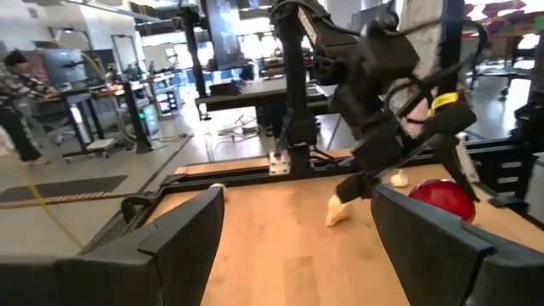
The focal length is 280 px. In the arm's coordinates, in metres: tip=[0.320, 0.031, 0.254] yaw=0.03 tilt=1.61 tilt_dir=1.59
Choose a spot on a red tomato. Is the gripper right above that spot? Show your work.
Red tomato: at (439, 192)
Spot straight below the gripper: below the picture
Error right in the picture ≈ 0.164 m
Error up in the picture ≈ 0.188 m
Picture right, in the arm's axes = (cos(yaw), sin(yaw)) = (cos(0.03), sin(0.03)) = (1.000, 0.030)
Picture up, in the arm's axes = (-sin(yaw), cos(yaw)) = (-0.030, 1.000)
Move = error right · picture right + error up · picture up = 0.164 · (1.000, 0.030) + 0.188 · (-0.030, 1.000) = (0.158, 0.193) m
Target = tip + move = (0.320, 0.031) + (0.158, 0.193) = (0.478, 0.224) m
Length of the move = √(0.158² + 0.193²) = 0.249 m
Lined up (within 0.02 m)? 0.249 ≥ 0.02, so no
